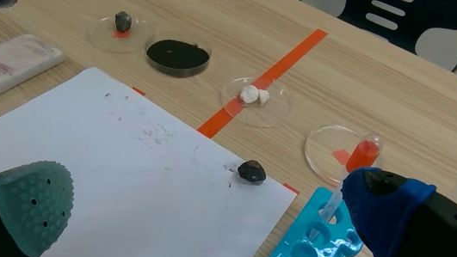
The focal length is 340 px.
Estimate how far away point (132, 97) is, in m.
0.404
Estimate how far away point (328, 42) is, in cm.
54.7
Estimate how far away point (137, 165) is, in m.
0.346
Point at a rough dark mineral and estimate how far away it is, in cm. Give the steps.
Pixel: (250, 171)
Edge pixels: (246, 162), (257, 183)
Size in pixels = √((257 - 246)² + (183 - 162)²) = 24 px
Actual size ≈ 2.5 cm
Depth = focal length · actual size / size in pixels = 340 · 2.5 / 24 = 35.4 cm
